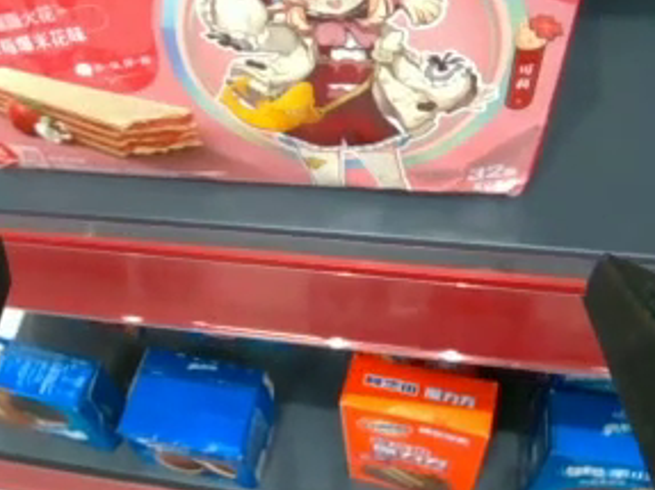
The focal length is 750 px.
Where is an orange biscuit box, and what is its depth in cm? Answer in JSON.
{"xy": [416, 411], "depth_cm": 51.0}
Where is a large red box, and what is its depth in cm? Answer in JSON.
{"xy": [265, 39], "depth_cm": 23.4}
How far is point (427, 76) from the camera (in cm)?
23.6
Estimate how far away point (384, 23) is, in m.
0.221
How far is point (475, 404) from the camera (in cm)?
50.4
